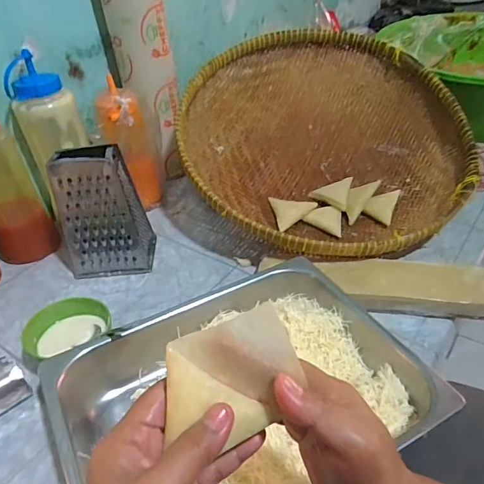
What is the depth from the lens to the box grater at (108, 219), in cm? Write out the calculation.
Edge pixels: (88, 146), (117, 275)
True size across the view ≈ 17.8 cm
Size in the image = √((117 − 88)² + (275 − 146)²) = 132 px
Focal length ≈ 440 px
Depth = focal length × true size / size in the image = 440 × 17.8 / 132 = 59.3 cm
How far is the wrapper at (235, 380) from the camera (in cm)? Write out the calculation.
Edge pixels: (230, 317), (230, 450)
True size across the view ≈ 7.5 cm
Size in the image = 450 − 317 = 133 px
Depth = focal length × true size / size in the image = 440 × 7.5 / 133 = 24.8 cm
